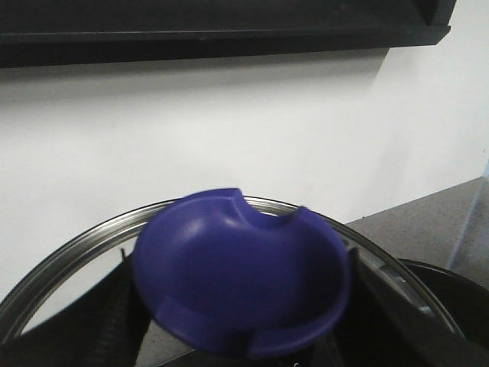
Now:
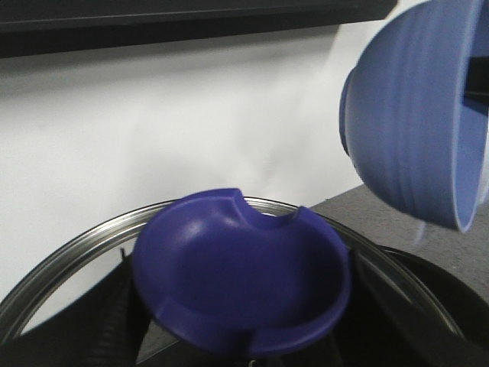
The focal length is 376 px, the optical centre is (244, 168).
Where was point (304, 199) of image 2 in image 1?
[342, 216]
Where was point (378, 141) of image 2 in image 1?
moved
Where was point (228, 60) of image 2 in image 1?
[282, 77]
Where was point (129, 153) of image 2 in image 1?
[185, 159]
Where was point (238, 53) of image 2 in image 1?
[291, 72]
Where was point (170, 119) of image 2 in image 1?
[225, 130]
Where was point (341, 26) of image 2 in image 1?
[390, 49]
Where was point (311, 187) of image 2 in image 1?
[349, 204]
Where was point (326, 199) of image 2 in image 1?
[363, 216]
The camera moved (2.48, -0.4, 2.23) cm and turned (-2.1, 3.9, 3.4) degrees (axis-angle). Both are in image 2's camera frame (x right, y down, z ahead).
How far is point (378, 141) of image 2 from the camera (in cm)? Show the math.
In image 1: it moved, so can't triangulate
Depth ≈ 20.4 cm
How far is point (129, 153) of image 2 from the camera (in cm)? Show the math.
In image 1: (185, 159)
Lens distortion: small
Corrected for the turn = (185, 159) rotated by (2.1, -3.9, -3.4) degrees = (158, 149)
Shift in x = 158 - 129 = 29 px
Pixels from centre = 158 - 244 = -86 px
Depth = (focal length × move right - pixels from centre × move ahead) / shift = (376 × 2.48 - (-86) × 2.23) / 29 = (932.48 - (-191.78)) / 29 = 1124.26 / 29 = 38.8 cm
